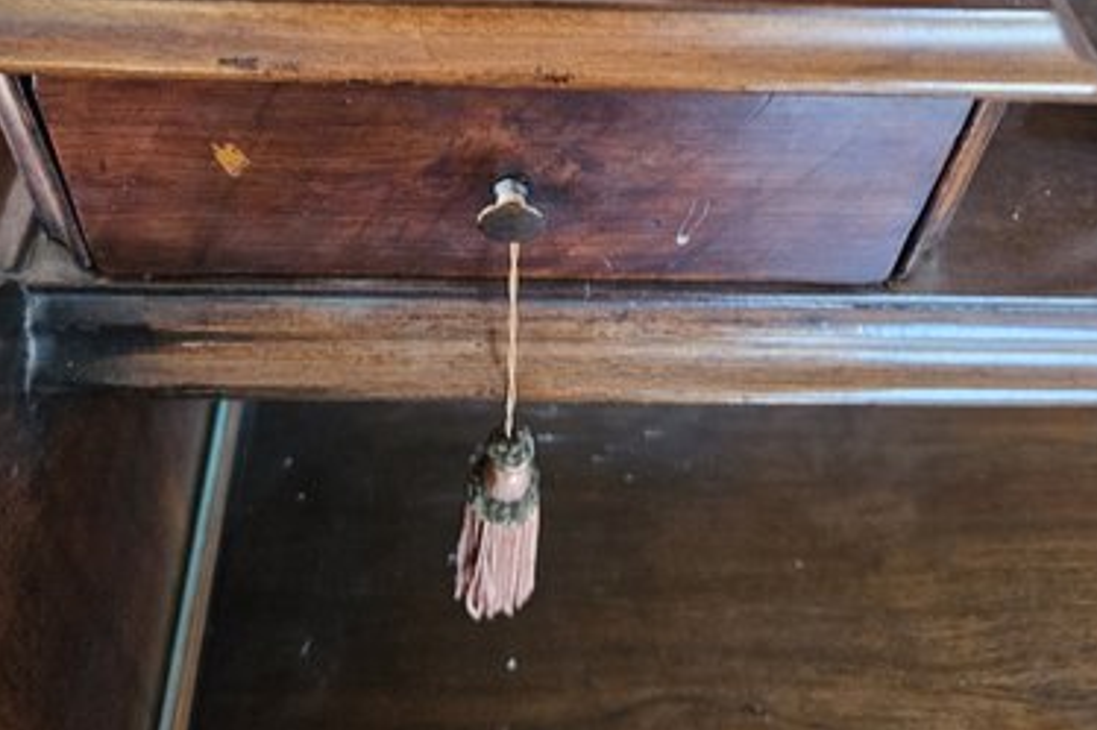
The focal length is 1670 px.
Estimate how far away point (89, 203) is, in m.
0.430
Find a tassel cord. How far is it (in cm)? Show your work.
Location: (511, 332)
Endpoints: (508, 438), (514, 244)
Size in the image = √((514 − 508)² + (438 − 244)²) = 194 px
Actual size ≈ 5.2 cm
Depth = focal length × actual size / size in the image = 1670 × 5.2 / 194 = 44.8 cm
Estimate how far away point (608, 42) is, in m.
0.384
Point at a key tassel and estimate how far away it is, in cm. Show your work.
Location: (500, 502)
Endpoints: (491, 617), (517, 244)
Size in the image = √((517 − 491)² + (617 − 244)²) = 374 px
Actual size ≈ 10.4 cm
Depth = focal length × actual size / size in the image = 1670 × 10.4 / 374 = 46.4 cm
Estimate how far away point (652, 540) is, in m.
0.597
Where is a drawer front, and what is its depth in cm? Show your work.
Location: (476, 139)
Endpoints: (63, 165), (934, 183)
Size in the image = √((934 − 63)² + (183 − 165)²) = 871 px
Actual size ≈ 22.1 cm
Depth = focal length × actual size / size in the image = 1670 × 22.1 / 871 = 42.4 cm
